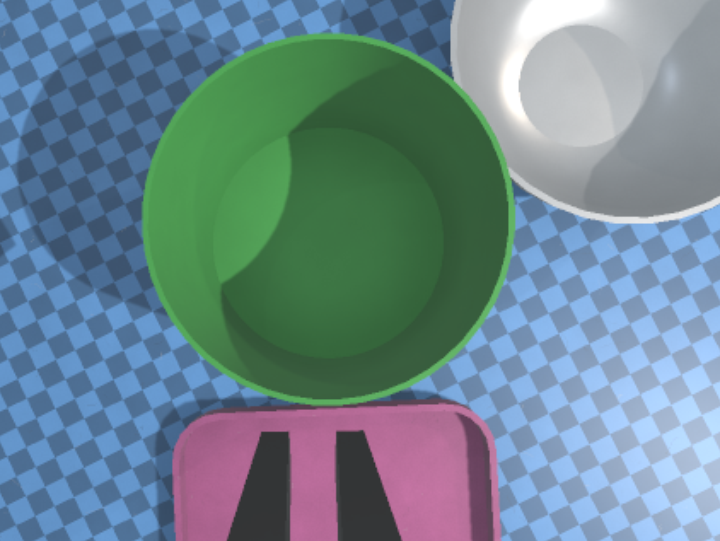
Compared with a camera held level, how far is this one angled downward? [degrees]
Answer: 86 deg
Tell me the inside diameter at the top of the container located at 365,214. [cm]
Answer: 13.5 cm
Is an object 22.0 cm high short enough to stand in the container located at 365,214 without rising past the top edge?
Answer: No
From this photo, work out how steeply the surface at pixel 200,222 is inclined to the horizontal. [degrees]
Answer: 86 deg
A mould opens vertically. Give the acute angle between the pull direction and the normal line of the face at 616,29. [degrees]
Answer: 10 deg
